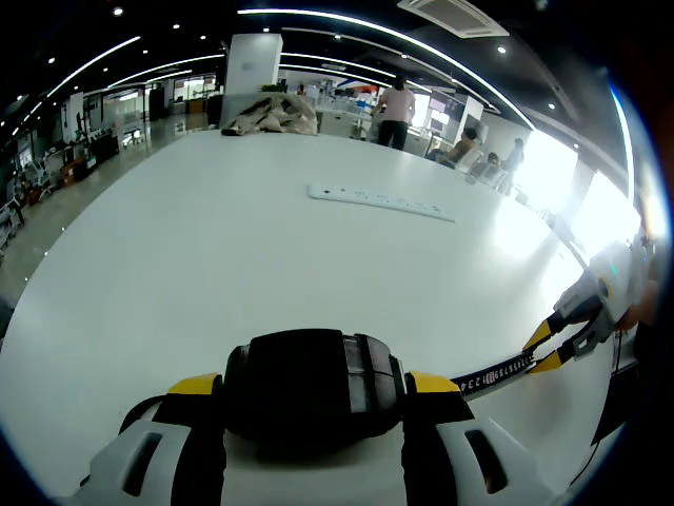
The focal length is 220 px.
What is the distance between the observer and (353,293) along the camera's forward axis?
0.685 feet

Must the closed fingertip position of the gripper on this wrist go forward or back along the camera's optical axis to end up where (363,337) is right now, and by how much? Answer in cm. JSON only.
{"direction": "back", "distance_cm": 3.4}

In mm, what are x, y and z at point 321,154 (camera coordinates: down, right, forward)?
(-295, -6, 535)

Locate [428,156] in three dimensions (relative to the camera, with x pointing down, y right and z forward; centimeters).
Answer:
(-153.8, 144.9, 259.8)

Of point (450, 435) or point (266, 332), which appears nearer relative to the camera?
point (450, 435)

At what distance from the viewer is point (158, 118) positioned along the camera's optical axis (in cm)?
351.8

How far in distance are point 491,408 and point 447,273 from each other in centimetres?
17.7

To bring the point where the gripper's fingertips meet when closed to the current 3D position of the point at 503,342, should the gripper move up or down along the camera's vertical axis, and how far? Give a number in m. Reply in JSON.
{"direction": "down", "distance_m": 0.029}

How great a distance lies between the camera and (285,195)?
0.327 metres

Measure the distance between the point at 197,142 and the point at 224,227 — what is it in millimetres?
513

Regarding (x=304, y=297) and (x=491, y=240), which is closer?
(x=304, y=297)

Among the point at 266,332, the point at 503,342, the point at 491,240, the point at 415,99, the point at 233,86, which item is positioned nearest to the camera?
the point at 266,332

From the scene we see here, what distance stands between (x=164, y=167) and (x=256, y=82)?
5181mm

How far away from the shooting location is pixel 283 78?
4.201 m

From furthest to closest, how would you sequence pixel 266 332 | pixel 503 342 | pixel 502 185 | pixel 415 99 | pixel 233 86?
pixel 233 86 → pixel 502 185 → pixel 415 99 → pixel 503 342 → pixel 266 332

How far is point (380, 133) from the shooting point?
2.486m

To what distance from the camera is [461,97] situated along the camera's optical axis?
367.8 centimetres

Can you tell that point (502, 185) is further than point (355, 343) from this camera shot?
Yes

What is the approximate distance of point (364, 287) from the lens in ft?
0.711

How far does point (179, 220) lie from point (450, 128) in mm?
4023

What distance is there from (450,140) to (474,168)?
0.698m

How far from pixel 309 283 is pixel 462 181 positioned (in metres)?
0.857

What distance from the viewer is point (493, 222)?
0.470m

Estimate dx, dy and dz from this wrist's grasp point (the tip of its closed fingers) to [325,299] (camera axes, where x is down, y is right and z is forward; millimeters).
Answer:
(-30, -2, 82)

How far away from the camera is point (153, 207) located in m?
0.258

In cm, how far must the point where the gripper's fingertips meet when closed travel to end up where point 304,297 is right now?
8.8

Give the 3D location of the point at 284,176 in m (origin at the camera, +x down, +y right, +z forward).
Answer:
(-0.166, -0.071, 0.382)
